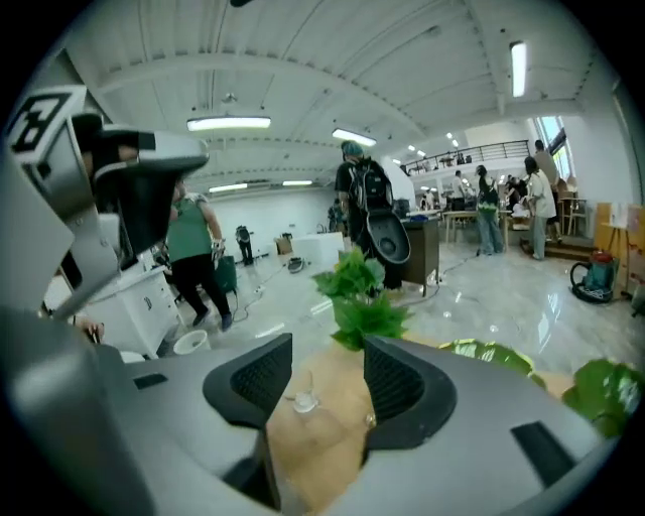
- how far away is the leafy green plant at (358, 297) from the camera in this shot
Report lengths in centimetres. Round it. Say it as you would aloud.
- thirty-three centimetres
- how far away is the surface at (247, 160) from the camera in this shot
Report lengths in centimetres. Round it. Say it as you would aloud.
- three hundred twenty-six centimetres
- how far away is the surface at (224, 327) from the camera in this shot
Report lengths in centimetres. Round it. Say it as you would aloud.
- one hundred forty-two centimetres
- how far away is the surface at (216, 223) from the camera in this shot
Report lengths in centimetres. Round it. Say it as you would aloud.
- one hundred twenty-four centimetres
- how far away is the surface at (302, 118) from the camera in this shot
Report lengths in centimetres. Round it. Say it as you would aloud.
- two hundred eighteen centimetres
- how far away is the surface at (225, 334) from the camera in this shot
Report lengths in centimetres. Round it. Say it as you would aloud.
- one hundred thirty-two centimetres
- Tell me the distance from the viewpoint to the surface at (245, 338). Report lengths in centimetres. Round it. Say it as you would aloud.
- one hundred twenty-four centimetres
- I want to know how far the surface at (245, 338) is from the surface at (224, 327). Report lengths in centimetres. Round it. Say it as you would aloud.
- forty centimetres
